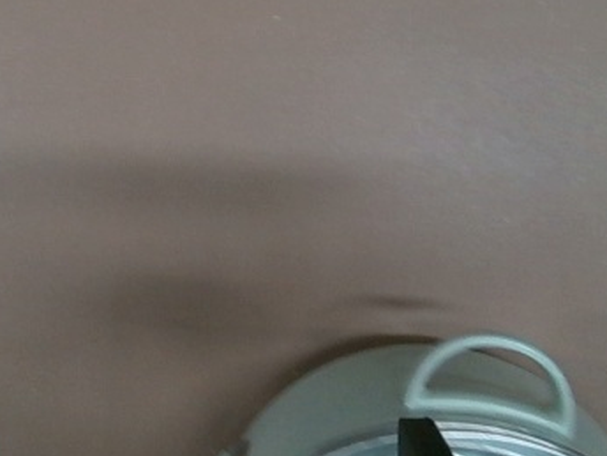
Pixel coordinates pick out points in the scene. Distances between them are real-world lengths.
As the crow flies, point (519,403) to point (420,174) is 153 mm.
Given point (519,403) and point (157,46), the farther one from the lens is point (157,46).
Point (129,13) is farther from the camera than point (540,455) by 115 mm.
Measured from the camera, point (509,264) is 426 mm away.
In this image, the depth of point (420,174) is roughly 424 mm.
